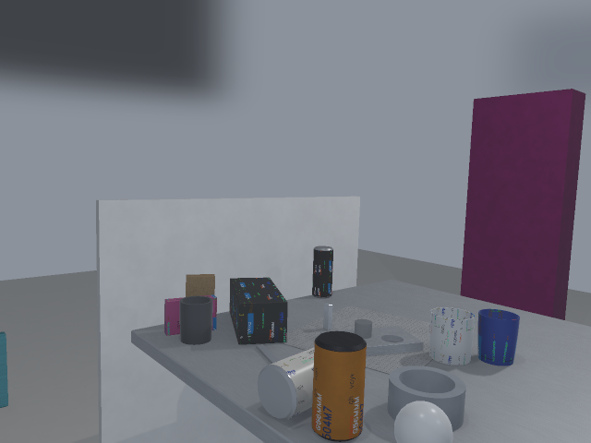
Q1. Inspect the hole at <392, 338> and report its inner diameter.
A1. 43 millimeters.

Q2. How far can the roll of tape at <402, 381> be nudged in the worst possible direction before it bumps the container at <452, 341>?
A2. 141 millimeters.

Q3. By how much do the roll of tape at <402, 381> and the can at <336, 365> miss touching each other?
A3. 52 millimeters.

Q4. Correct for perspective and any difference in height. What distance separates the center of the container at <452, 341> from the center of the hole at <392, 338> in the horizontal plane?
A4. 107 millimeters.

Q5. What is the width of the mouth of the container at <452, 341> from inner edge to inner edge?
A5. 73 millimeters.

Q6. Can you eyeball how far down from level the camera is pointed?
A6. 6°.

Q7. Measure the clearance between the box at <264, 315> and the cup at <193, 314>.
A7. 47 millimeters.

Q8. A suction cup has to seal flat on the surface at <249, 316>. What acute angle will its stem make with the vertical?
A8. 90°.

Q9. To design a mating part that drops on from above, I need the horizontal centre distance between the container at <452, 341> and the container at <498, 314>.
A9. 85 millimeters.

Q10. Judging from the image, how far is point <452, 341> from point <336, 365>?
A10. 342 millimeters.

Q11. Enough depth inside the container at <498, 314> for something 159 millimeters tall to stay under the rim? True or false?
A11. False.

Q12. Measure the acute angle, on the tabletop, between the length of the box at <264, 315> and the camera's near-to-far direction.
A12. 13°.

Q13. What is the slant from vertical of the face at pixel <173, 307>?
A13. 0°.

